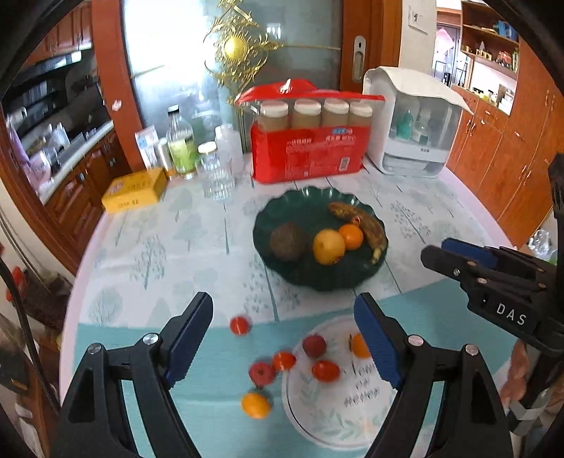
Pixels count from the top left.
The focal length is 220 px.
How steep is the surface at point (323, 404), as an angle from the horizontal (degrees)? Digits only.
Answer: 0
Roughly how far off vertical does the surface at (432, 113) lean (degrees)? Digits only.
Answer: 5
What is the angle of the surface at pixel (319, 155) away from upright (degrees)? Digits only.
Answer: 7
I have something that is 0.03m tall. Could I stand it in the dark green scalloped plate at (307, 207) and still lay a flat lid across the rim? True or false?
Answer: false
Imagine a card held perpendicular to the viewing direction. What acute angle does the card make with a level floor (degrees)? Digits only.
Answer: 42
